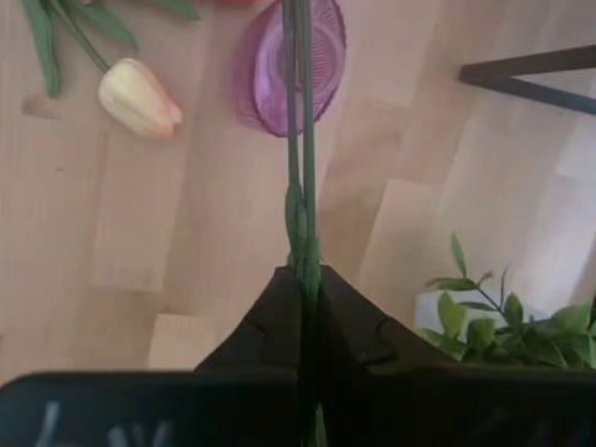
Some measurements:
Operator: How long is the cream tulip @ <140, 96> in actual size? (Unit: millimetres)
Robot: 45 millimetres
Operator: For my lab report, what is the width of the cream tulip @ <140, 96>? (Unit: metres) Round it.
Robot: 0.03 metres
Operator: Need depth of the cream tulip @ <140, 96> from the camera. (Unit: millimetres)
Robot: 205 millimetres
